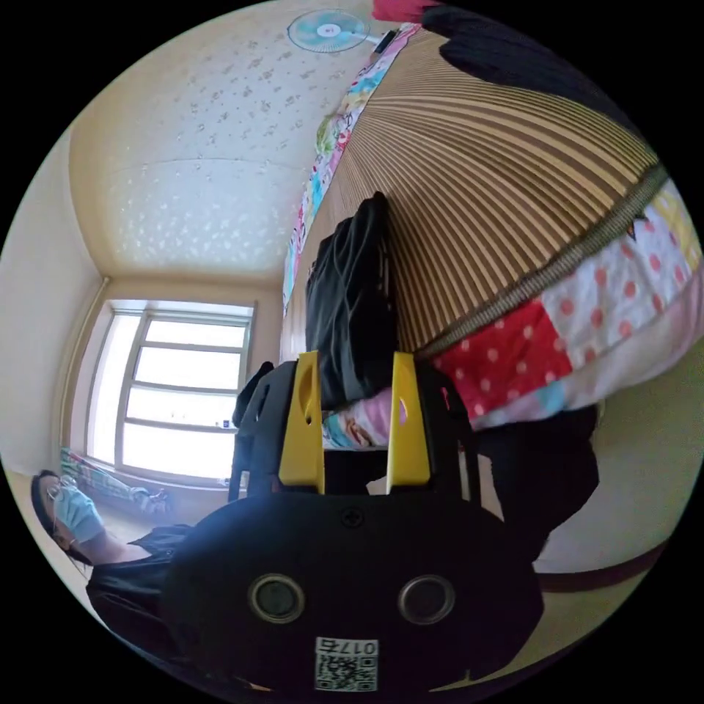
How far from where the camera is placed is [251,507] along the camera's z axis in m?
0.044

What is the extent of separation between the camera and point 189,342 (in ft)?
5.804

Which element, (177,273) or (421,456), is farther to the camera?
(177,273)

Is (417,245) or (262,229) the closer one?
(417,245)

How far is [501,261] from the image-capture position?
0.344ft

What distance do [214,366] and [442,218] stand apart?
85.83 inches

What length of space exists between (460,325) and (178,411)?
2214 mm

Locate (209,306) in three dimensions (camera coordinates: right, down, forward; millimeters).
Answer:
(-1498, -547, 1825)

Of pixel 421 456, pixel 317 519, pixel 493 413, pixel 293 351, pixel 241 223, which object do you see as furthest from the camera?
pixel 241 223

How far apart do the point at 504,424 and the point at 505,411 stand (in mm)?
25

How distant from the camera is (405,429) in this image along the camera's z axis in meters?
0.074

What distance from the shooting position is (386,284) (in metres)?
0.210

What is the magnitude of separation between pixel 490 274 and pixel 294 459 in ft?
0.501

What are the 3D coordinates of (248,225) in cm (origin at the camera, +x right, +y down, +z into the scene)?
(-87.5, -113.0, 141.2)

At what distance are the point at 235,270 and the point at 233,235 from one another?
420 mm

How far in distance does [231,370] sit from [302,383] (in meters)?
2.086

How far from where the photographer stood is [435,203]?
0.160 metres

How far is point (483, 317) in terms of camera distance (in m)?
0.118

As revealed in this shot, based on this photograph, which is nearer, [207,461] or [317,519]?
[317,519]

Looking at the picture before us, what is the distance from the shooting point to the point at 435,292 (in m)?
0.160

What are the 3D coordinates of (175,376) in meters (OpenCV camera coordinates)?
(-1.722, 0.180, 1.573)

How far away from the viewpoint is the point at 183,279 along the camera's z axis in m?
1.712

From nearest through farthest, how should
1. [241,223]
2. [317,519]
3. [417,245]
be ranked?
1. [317,519]
2. [417,245]
3. [241,223]
